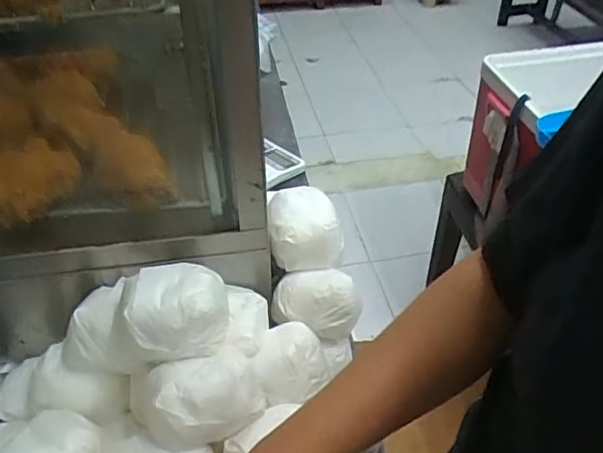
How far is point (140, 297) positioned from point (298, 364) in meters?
0.141

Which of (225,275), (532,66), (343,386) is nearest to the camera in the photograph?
(343,386)

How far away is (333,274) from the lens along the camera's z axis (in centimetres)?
55.6

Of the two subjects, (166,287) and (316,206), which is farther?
(316,206)

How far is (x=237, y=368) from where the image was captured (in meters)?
0.429

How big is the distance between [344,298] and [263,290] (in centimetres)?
8.1

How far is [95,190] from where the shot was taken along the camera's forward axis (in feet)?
1.584

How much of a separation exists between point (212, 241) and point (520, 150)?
2.625ft

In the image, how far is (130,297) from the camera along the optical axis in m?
0.436

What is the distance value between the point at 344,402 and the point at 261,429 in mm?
95

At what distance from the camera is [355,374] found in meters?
0.367

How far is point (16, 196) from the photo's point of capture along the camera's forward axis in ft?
1.530

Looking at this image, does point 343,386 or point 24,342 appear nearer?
point 343,386

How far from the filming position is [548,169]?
362 millimetres

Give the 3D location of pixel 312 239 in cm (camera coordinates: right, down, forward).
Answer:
(1.1, 1.2, 54.5)

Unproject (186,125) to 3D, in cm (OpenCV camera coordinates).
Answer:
(-10.9, -9.6, 53.2)

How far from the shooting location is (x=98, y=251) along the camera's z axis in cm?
49.2

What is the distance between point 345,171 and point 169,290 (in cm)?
186.3

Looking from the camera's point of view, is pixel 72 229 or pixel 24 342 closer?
pixel 72 229

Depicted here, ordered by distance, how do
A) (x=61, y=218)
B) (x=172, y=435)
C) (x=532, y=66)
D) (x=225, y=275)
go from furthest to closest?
(x=532, y=66) → (x=225, y=275) → (x=61, y=218) → (x=172, y=435)

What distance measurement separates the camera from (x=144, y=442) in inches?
16.64

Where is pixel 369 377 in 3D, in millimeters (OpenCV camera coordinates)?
(44, 98, 364)

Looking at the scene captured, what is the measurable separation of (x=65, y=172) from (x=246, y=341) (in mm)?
212
